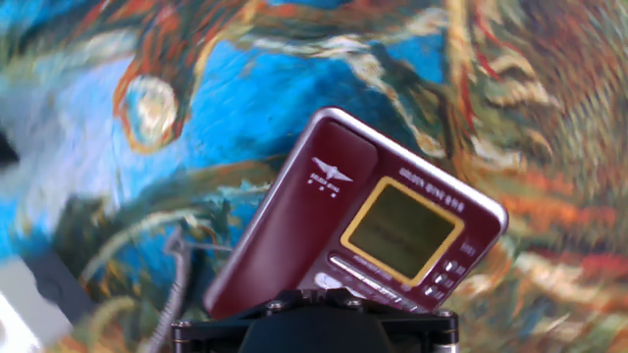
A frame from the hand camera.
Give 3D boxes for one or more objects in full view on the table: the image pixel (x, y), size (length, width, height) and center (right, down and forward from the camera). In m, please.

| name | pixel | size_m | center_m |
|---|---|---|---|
| dark red desk telephone | [349, 207] | [0.200, 0.163, 0.068] | [0.026, 0.067, 0.366] |

